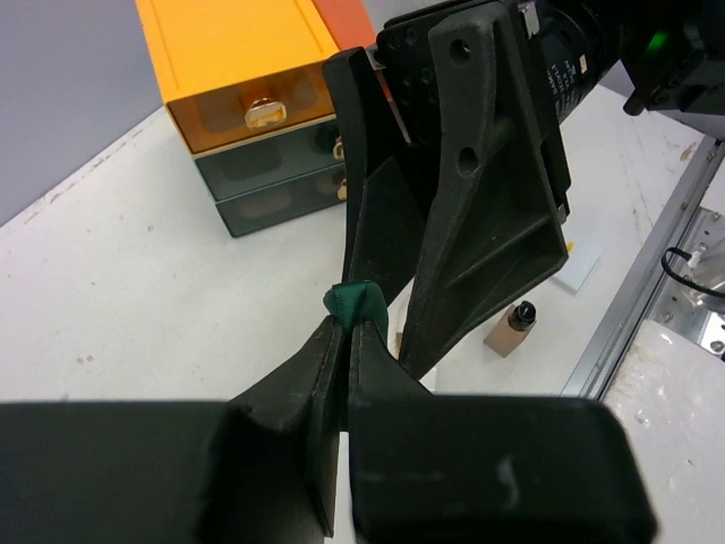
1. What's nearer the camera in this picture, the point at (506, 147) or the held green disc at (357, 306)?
the held green disc at (357, 306)
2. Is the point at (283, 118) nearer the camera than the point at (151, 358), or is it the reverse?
the point at (283, 118)
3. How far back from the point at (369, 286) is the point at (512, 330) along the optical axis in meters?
approximately 0.319 m
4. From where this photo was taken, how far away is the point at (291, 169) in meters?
approximately 0.502 m
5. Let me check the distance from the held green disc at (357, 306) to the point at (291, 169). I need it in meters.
approximately 0.401 m
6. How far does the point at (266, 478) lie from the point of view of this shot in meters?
approximately 0.050 m
